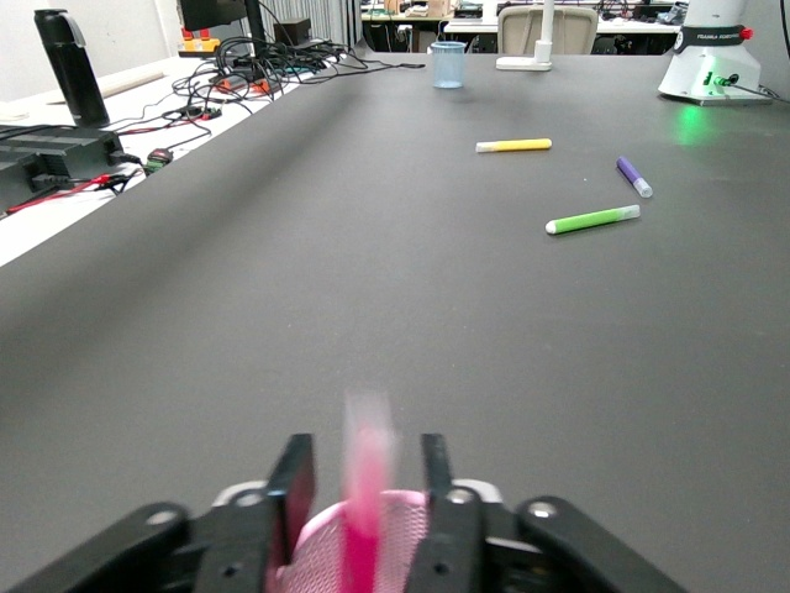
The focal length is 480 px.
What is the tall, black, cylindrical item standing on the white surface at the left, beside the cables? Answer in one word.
Bottle
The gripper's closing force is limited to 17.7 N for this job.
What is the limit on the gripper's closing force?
17.7 N
In tool terms, how much left/right and up/down until the tool tip points at the pink marker located at (368, 494) (centimeters)?
Left 0.1 centimeters, down 1.3 centimeters.
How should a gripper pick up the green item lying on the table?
Close the jaws gently across its narrow width near the middle, so it doesn't roll or slip.
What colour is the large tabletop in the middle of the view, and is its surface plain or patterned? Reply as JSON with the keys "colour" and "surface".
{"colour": "grey", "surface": "plain"}
Determine the axial distance between the fingertips and the pink marker located at (368, 494). Use centimeters.
Approximately 1.6 centimeters.
